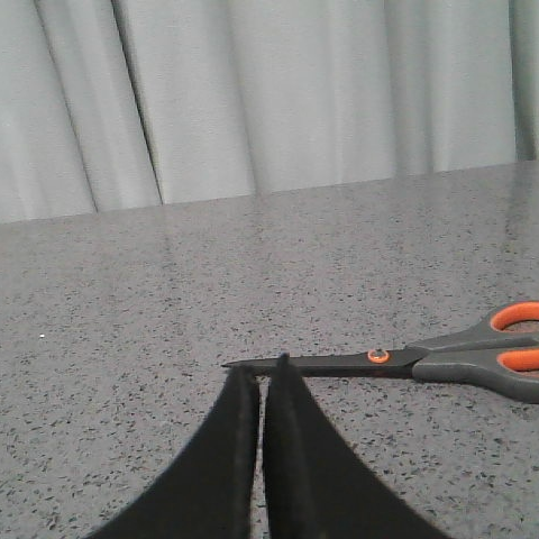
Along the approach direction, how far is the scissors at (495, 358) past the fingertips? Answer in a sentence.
Depth-wise, along the approach, the scissors at (495, 358) lie in front of the fingers by 13.1 cm.
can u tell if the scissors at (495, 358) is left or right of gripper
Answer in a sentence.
Aligning the TCP with the scissors at (495, 358) requires a shift to the right.
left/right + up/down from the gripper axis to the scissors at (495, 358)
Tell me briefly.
Go 11.3 cm to the right and 7.1 cm down.
